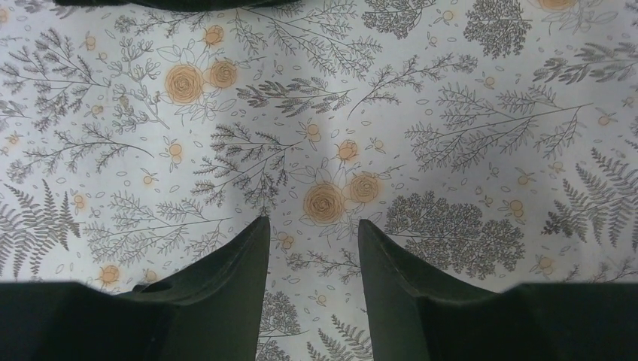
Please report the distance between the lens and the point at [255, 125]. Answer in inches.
Close to 12.3 inches.
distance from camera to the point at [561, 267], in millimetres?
I'd say 297 millimetres.
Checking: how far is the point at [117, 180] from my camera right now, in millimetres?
Somewhere near 326 millimetres.
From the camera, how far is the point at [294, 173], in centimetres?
31.2 centimetres, roughly.
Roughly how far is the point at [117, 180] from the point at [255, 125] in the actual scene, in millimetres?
Around 153 millimetres, point to point.
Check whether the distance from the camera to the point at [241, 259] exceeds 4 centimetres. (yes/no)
Yes.
